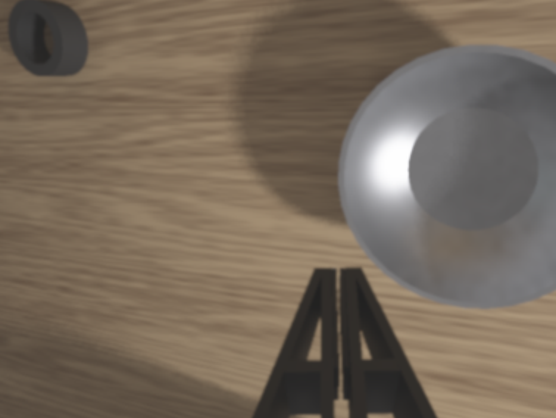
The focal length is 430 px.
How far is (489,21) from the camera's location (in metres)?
0.187

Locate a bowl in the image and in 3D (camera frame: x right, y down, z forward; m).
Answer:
[481,177], at (0.104, -0.016, 0.206)

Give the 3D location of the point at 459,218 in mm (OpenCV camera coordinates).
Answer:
(97, 5, 217)

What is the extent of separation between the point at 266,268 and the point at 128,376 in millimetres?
186

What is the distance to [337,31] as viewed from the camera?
0.221 meters

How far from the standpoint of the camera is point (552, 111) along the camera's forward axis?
173 mm

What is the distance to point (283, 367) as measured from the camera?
7.8 cm

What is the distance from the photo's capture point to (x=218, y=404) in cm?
35.1

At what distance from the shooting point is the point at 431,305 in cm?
24.4

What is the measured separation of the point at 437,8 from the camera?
0.196 meters

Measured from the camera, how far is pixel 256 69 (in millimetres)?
249

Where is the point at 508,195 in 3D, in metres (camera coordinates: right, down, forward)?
(0.116, -0.007, 0.203)
